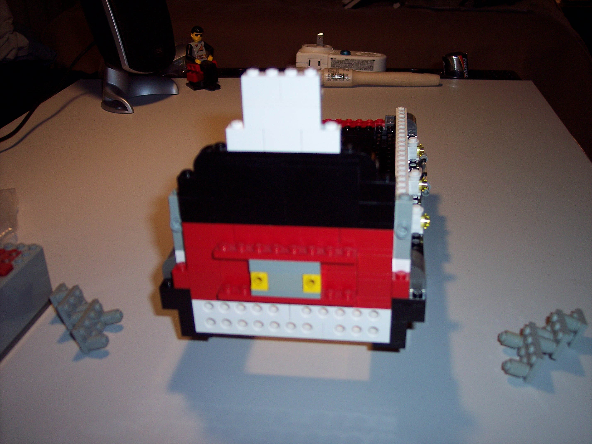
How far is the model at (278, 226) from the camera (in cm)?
40.8
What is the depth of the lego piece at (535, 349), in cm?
33.9
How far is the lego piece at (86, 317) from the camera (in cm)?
37.4
